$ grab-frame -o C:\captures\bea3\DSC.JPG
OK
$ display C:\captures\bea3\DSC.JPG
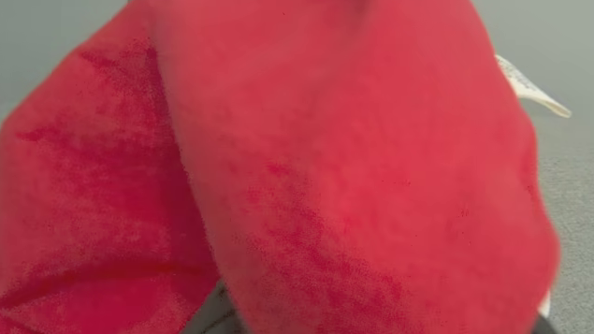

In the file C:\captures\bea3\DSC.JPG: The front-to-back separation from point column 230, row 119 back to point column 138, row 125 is 26 mm.
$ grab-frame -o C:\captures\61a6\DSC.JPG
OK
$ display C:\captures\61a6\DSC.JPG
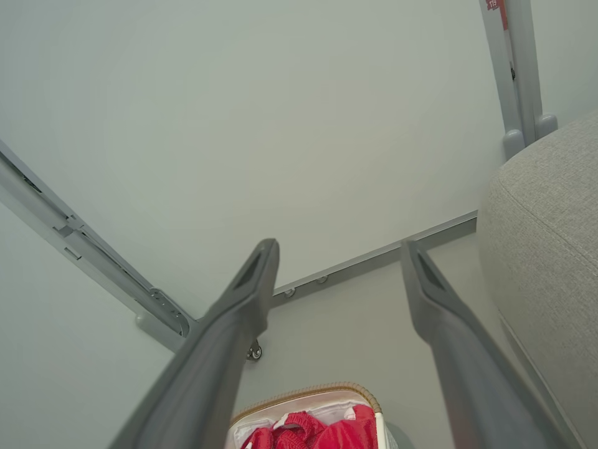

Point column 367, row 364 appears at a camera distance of 619 mm.
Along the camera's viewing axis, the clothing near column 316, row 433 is 457 mm out.
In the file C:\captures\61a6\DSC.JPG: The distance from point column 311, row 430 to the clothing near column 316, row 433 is 10 mm.
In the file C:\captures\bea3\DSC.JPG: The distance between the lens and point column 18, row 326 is 110 mm.
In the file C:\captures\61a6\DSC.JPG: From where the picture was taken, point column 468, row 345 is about 65 mm away.
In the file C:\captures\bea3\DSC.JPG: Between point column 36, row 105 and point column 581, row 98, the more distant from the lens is point column 581, row 98.
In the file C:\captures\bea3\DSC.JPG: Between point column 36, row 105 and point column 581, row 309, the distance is 259 mm.
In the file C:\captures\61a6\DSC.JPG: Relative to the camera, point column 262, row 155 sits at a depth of 652 mm.
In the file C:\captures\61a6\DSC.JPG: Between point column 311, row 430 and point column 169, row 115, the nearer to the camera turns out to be point column 311, row 430.
